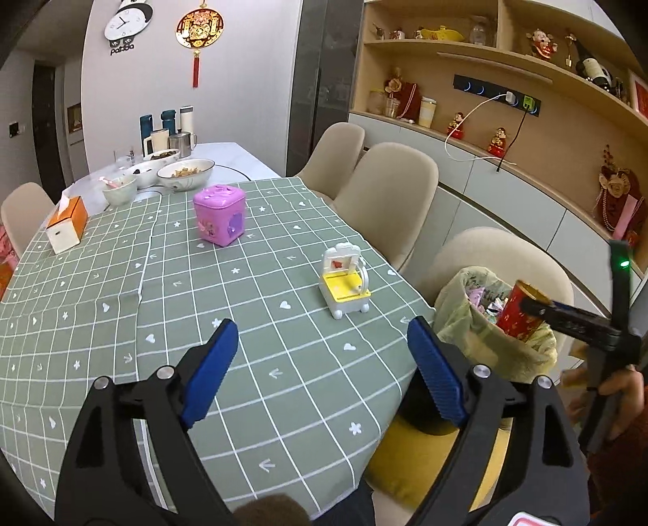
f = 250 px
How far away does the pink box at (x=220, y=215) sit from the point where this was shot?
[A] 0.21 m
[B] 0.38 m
B
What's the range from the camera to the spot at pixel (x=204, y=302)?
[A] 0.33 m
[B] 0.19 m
A
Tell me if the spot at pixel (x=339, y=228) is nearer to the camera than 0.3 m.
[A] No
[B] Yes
A
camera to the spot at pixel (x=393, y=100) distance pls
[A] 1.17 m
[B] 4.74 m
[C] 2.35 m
A
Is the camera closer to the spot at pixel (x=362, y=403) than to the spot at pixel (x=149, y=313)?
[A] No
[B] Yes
B
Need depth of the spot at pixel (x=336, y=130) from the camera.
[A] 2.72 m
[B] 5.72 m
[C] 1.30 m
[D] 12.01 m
C
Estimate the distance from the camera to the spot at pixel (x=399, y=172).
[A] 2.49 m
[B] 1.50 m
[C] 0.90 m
C
